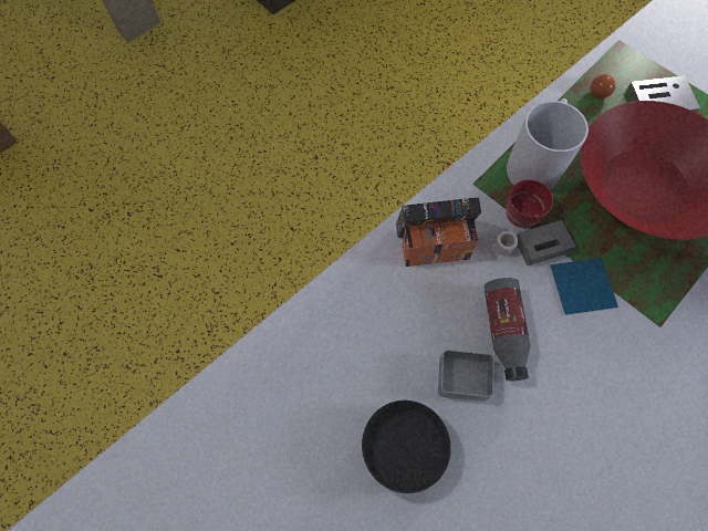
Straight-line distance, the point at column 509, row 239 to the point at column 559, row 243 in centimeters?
7
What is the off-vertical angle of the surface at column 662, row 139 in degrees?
44
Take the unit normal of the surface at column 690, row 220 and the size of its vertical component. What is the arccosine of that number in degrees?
46
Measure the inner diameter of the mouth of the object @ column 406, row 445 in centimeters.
11
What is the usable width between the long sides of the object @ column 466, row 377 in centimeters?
6
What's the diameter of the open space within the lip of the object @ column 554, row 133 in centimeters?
8
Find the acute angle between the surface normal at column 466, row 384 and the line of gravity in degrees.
0
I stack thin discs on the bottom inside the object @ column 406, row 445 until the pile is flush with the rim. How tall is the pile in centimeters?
3
